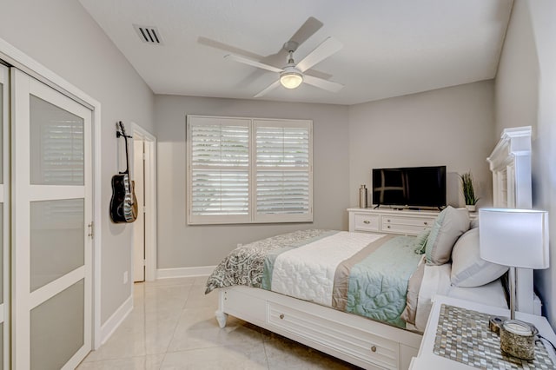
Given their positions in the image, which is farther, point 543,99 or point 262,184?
point 262,184

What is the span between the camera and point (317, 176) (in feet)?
15.0

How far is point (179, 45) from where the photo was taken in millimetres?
2699

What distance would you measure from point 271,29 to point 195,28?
668 mm

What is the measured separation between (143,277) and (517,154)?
4349 mm

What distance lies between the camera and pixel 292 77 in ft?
8.51

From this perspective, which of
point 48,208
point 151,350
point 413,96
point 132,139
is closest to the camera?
point 48,208

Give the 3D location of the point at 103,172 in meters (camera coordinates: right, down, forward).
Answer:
(-1.58, -0.11, 2.50)

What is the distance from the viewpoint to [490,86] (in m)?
3.56

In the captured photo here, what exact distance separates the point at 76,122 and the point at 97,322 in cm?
166

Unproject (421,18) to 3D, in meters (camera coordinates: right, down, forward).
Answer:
(1.19, -1.38, 2.28)

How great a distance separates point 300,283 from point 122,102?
2557 millimetres

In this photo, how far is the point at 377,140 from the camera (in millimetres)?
4449

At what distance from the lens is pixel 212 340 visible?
2416 mm

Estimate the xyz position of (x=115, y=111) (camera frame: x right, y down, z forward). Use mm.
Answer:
(-1607, -724, 2721)

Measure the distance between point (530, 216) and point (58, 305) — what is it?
2716mm

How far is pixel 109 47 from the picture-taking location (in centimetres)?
257

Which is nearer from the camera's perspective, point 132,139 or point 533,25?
point 533,25

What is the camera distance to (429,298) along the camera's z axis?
1.59 meters

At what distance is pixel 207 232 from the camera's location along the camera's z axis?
4215 mm

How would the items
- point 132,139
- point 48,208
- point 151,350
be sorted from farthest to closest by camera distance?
point 132,139 → point 151,350 → point 48,208

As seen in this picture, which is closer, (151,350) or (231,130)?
(151,350)

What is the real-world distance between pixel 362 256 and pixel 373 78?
2.42 meters
